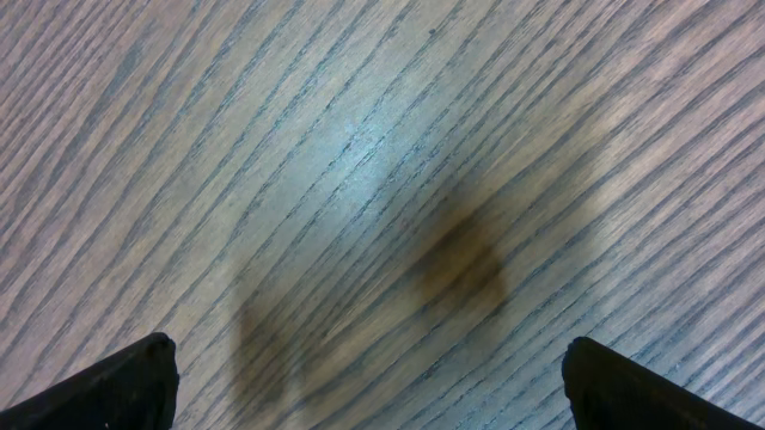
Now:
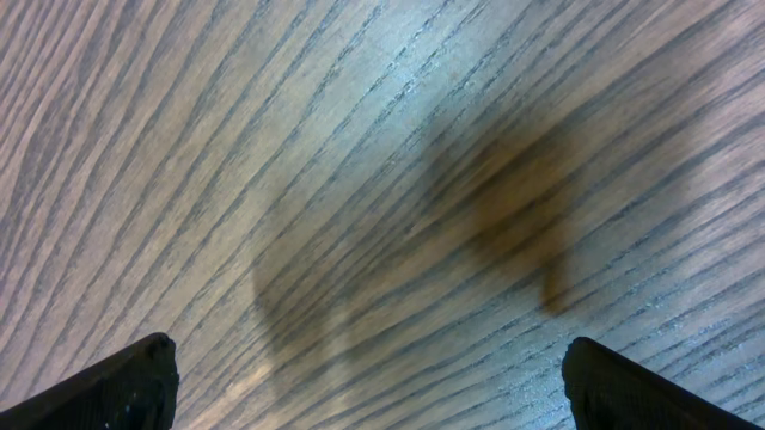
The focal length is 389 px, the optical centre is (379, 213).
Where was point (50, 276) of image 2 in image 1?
out of view
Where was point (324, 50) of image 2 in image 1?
[247, 185]
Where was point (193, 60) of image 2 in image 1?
[129, 191]
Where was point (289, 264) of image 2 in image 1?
[218, 372]
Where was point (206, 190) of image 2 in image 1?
[138, 306]
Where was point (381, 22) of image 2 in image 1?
[294, 163]
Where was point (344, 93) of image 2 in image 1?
[265, 220]
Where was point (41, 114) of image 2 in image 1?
out of view
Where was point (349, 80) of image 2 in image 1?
[269, 209]
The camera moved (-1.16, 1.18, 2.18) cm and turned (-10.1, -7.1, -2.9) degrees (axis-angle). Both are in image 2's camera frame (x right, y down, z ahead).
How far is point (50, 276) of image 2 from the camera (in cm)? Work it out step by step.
In image 1: out of view, so can't triangulate
Estimated depth ≈ 15.7 cm
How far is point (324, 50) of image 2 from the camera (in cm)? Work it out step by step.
In image 1: (247, 185)
Lens distortion: small
With the camera's turn undone = (247, 185) rotated by (10.1, 7.1, 2.9) degrees = (299, 111)
Shift in y = 111 - 50 = 61 px
Pixels from centre = 111 - 213 = -102 px
Depth = (focal length × move down - pixels from centre × move ahead) / shift = (389 × 1.18 - (-102) × 2.18) / 61 = (459.02 - (-222.36)) / 61 = 681.38 / 61 = 11.2 cm
